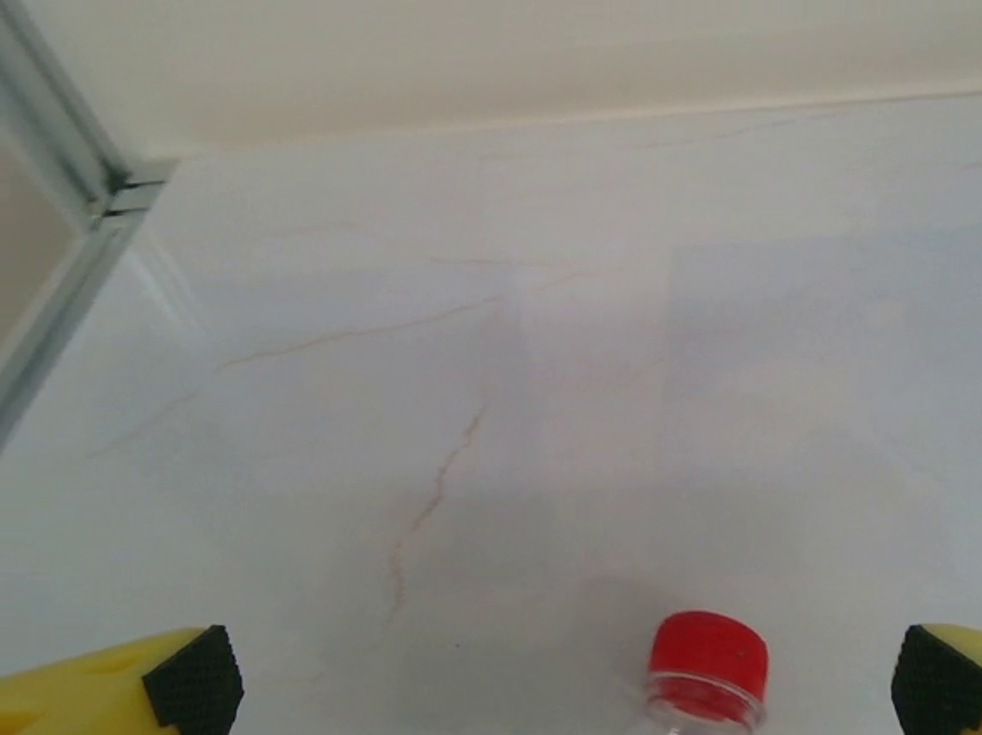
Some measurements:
**Distance between end-effector fingertips and the metal rail located at [60, 283]? [centimetres] Tell me briefly.**
40.8 cm, roughly.

